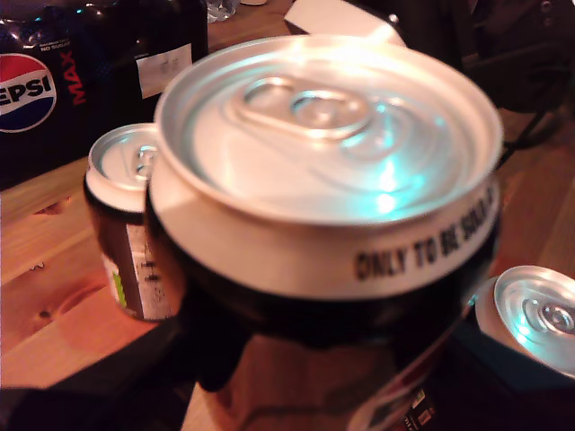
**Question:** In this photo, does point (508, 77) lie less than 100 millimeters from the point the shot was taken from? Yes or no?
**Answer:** no

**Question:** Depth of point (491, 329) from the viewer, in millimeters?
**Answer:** Maybe 166 millimeters.

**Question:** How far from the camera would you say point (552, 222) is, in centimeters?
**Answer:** Depth: 39.8 centimeters.

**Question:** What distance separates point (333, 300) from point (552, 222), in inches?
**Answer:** ~16.7 inches

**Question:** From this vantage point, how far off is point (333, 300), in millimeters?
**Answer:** The depth is 52 millimeters.

